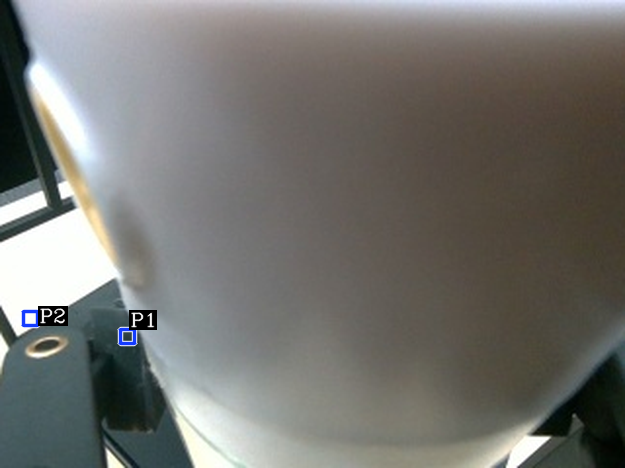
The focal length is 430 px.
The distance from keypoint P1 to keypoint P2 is 41 centimeters.
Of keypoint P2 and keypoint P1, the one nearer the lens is keypoint P1.
